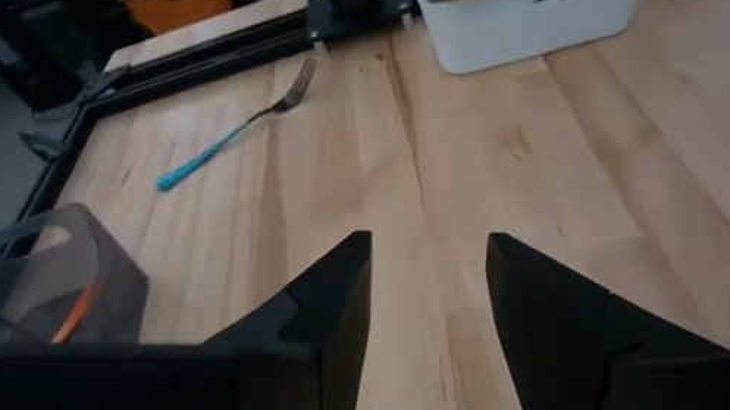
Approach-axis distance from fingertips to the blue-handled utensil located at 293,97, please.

41.0 centimetres

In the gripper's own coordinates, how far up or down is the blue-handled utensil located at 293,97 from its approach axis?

down 3.9 centimetres

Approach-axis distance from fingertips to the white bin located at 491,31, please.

34.6 centimetres

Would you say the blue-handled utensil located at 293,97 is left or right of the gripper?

left

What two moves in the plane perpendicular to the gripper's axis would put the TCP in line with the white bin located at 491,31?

right 7.4 centimetres and up 3.2 centimetres

